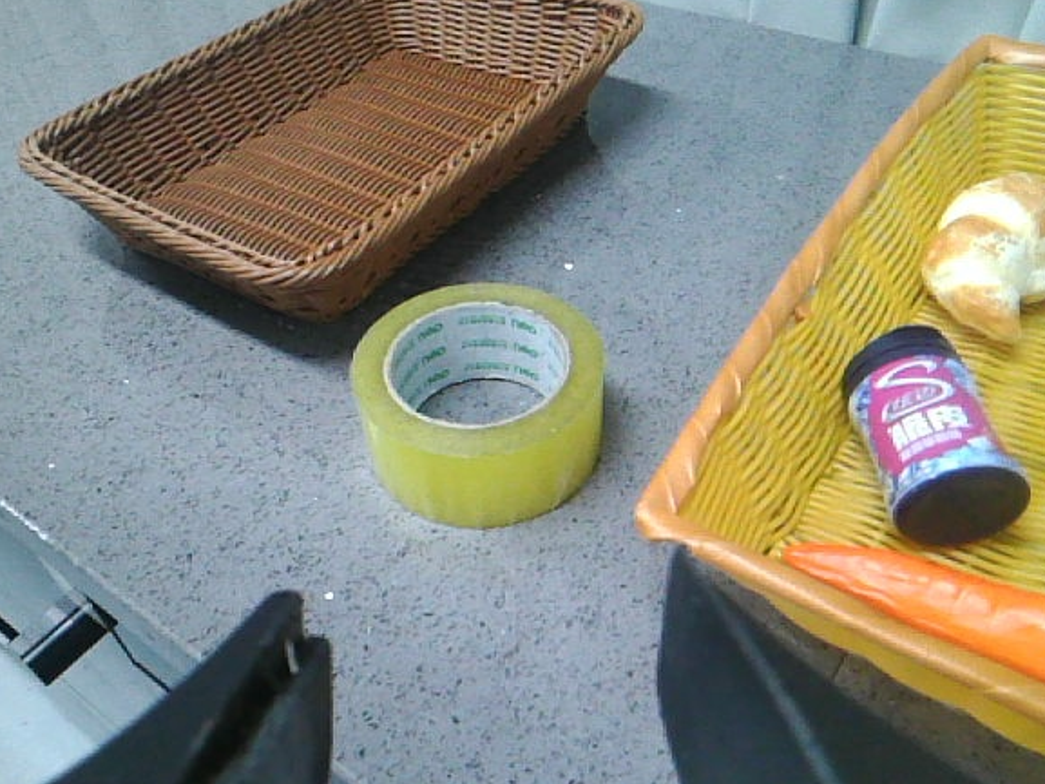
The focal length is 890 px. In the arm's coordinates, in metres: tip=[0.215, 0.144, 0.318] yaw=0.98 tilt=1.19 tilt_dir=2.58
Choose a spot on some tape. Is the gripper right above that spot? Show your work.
Tape: pixel (502, 471)
Spot straight below the gripper: below the picture
Offset right in the picture ≈ -0.004 m
Offset up in the picture ≈ 0.183 m
Picture right, in the arm's axes = (cos(yaw), sin(yaw)) = (cos(0.98), sin(0.98)) = (0.557, 0.830)
Picture up, in the arm's axes = (-sin(yaw), cos(yaw)) = (-0.830, 0.557)
Move = offset right × picture right + offset up × picture up = -0.004 × (0.557, 0.830) + 0.183 × (-0.830, 0.557) = (-0.154, 0.099) m
New position = tip + move = (0.215, 0.144) + (-0.154, 0.099) = (0.061, 0.243) m
Distance to move = √((-0.154)² + 0.099²) = 0.183 m
Lined up (within 0.02 m)? 0.183 ≥ 0.02, so no
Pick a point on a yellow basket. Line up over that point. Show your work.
Yellow basket: pixel (768, 469)
Spot straight below the gripper: below the picture
Offset right in the picture ≈ 0.101 m
Offset up in the picture ≈ 0.178 m
Picture right, in the arm's axes = (cos(yaw), sin(yaw)) = (cos(0.98), sin(0.98)) = (0.557, 0.830)
Picture up, in the arm's axes = (-sin(yaw), cos(yaw)) = (-0.830, 0.557)
Move = offset right × picture right + offset up × picture up = 0.101 × (0.557, 0.830) + 0.178 × (-0.830, 0.557) = (-0.091, 0.183) m
New position = tip + move = (0.215, 0.144) + (-0.091, 0.183) = (0.124, 0.327) m
Distance to move = √((-0.091)² + 0.183²) = 0.204 m
Lined up to begin with (within 0.02 m)? 0.204 ≥ 0.02, so no
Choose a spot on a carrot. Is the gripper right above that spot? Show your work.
Carrot: pixel (997, 620)
Spot straight below the gripper: below the picture
Offset right in the picture ≈ 0.156 m
Offset up in the picture ≈ 0.106 m
Picture right, in the arm's axes = (cos(yaw), sin(yaw)) = (cos(0.98), sin(0.98)) = (0.557, 0.830)
Picture up, in the arm's axes = (-sin(yaw), cos(yaw)) = (-0.830, 0.557)
Move = offset right × picture right + offset up × picture up = 0.156 × (0.557, 0.830) + 0.106 × (-0.830, 0.557) = (-0.001, 0.189) m
New position = tip + move = (0.215, 0.144) + (-0.001, 0.189) = (0.214, 0.333) m
Distance to move = √((-0.001)² + 0.189²) = 0.189 m
Lined up (within 0.02 m)? 0.189 ≥ 0.02, so no
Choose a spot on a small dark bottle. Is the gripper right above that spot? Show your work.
Small dark bottle: pixel (953, 487)
Spot straight below the gripper: below the picture
Offset right in the picture ≈ 0.157 m
Offset up in the picture ≈ 0.154 m
Picture right, in the arm's axes = (cos(yaw), sin(yaw)) = (cos(0.98), sin(0.98)) = (0.557, 0.830)
Picture up, in the arm's axes = (-sin(yaw), cos(yaw)) = (-0.830, 0.557)
Move = offset right × picture right + offset up × picture up = 0.157 × (0.557, 0.830) + 0.154 × (-0.830, 0.557) = (-0.040, 0.216) m
New position = tip + move = (0.215, 0.144) + (-0.040, 0.216) = (0.175, 0.360) m
Distance to move = √((-0.040)² + 0.216²) = 0.220 m
Lined up (within 0.02 m)? 0.220 ≥ 0.02, so no
